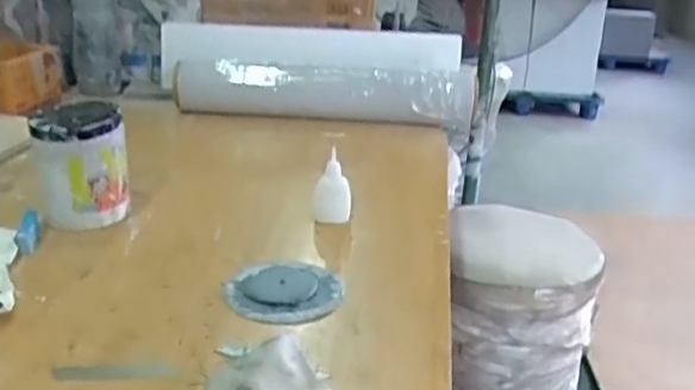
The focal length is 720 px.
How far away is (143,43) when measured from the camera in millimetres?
1357

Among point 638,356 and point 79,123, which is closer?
point 79,123

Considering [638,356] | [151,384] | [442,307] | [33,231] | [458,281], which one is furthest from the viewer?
[638,356]

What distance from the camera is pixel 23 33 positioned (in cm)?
125.5

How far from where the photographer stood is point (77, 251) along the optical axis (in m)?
0.757

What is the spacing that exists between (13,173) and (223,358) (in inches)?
20.48

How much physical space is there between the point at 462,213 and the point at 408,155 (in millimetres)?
319

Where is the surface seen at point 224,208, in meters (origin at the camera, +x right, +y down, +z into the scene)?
(-0.152, 0.017, 0.889)

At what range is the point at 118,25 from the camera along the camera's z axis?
133.6cm

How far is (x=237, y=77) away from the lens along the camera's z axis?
4.083 ft

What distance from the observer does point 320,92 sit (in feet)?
3.969

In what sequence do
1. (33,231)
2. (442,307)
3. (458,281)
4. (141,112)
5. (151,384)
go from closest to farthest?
(151,384) < (442,307) < (33,231) < (458,281) < (141,112)

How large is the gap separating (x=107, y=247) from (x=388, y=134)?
0.514 m

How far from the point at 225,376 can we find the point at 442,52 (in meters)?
0.975

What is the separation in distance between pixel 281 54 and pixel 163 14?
0.231m

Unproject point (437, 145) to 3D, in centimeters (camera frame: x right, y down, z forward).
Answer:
(14.3, -7.9, 114.6)

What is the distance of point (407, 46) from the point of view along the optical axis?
4.508 ft

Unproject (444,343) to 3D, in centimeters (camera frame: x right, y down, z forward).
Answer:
(8.3, 12.7, 61.8)

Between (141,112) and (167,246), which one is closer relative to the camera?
(167,246)

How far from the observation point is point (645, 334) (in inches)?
66.31

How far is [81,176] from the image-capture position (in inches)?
31.26

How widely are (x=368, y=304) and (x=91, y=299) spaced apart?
0.863 feet

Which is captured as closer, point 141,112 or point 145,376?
point 145,376
